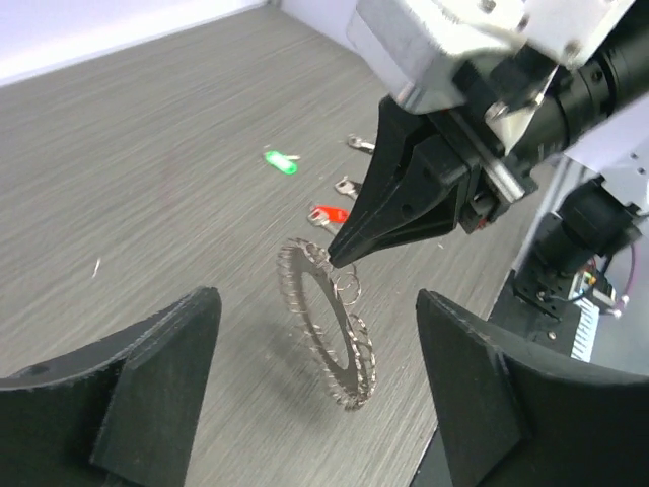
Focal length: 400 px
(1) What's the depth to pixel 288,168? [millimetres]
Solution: 563 mm, roughly.
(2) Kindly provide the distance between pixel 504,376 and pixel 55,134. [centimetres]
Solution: Close to 60 cm.
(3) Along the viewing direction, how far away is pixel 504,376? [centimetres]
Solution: I'd say 8 cm.
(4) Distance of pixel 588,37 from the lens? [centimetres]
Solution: About 10 cm.
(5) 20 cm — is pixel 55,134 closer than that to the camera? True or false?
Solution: False.
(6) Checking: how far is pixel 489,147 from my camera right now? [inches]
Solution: Maybe 6 in.
